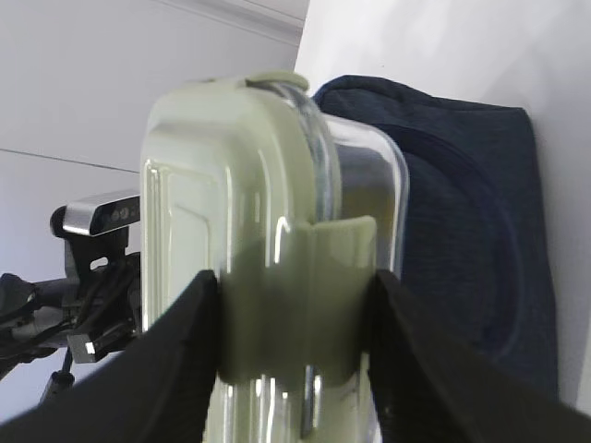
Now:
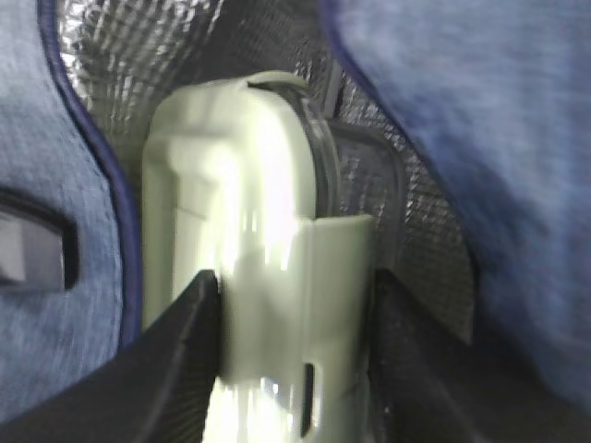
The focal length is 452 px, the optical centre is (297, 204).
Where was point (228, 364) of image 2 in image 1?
moved
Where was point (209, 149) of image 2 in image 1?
moved
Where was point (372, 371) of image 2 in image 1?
on the gripper
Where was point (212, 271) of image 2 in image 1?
moved
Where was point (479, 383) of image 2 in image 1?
on the gripper
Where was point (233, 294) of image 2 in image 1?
moved
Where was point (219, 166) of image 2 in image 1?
moved
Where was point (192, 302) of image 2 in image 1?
on the gripper
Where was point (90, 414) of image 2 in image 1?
on the gripper
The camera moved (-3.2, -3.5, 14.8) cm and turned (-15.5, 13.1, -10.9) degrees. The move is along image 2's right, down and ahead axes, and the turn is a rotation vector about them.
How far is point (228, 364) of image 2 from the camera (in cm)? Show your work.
Same point in image 1: it moved, so can't triangulate
Depth ≈ 10.7 cm
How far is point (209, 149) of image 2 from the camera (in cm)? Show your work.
Same point in image 1: it moved, so can't triangulate
Depth ≈ 11.0 cm
